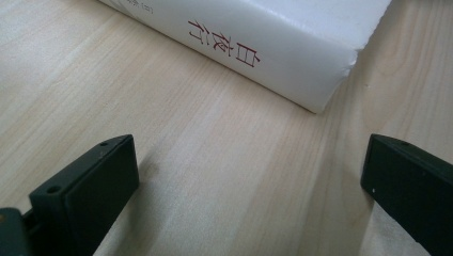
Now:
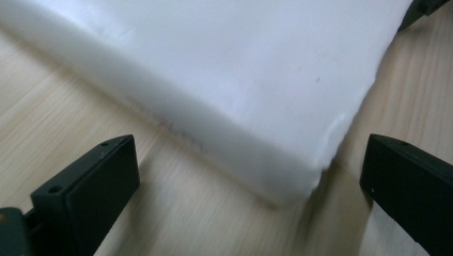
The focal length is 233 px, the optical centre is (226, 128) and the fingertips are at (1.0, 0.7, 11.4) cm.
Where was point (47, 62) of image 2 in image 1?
[103, 10]
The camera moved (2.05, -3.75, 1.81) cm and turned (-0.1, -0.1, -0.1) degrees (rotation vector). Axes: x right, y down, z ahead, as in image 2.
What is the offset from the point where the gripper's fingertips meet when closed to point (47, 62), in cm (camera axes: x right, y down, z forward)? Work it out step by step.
In image 1: (103, 10)
Lens distortion: small
Corrected for the turn = (103, 10) rotated by (0.1, 0.1, 0.1) degrees = (104, 9)
Shift in x = 104 − 47 = 57 px
Pixels from centre = 104 − 226 = -122 px
Depth = (focal length × move right − pixels from centre × move ahead) ÷ shift = (233 × 2.05 − (-122) × 1.81) ÷ 57 = (477.65 − (-220.82)) ÷ 57 = 698.47 ÷ 57 = 12.3 cm
Right of the camera ≈ -9.6 cm
Down from the camera ≈ -3.5 cm
Offset = (right, down, depth) − fingertips = (-9.6, -3.5, 12.3) − (1.0, 0.7, 11.4) = (-10.6, -4.2, 0.9) cm
Is that point where the fingertips would close? no
